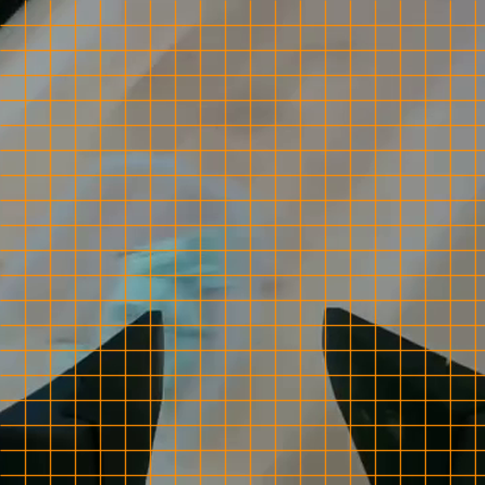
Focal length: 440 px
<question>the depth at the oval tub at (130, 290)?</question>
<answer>The depth is 21.5 centimeters.</answer>
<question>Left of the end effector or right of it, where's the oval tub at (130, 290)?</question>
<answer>Left, that's it.</answer>
